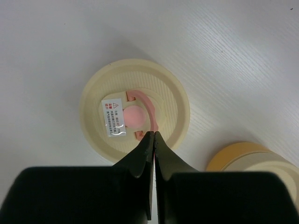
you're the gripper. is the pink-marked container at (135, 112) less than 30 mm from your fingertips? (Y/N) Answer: N
